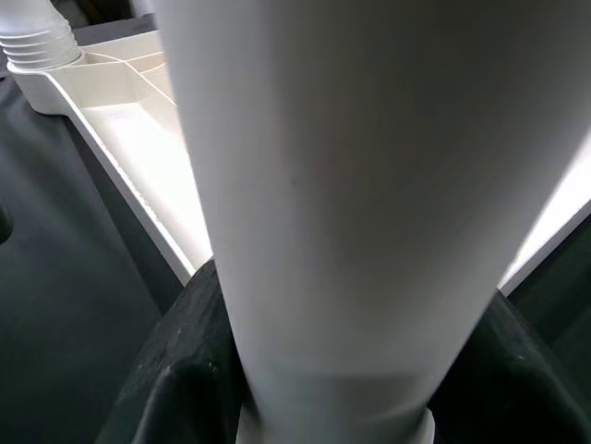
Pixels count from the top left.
How far away from the viewer does point (228, 114) sit (mm)? A rough figure will do.
46 mm
Quick one: depth of point (35, 136) (mm)? A rough figure will do.
341 mm
Which is farther away in this picture, point (125, 318) or point (248, 425)?
Point (125, 318)
Which one is closer to the lens, point (121, 61) or point (465, 58), in this image?
Point (465, 58)
Not the pixel distance, the real one: how far is point (248, 425) from point (35, 136) (mm)? A rough figure will do.
373 mm
I'd like the distance from the camera to point (108, 116). Measure in mm. A rough figure will do.
345 mm
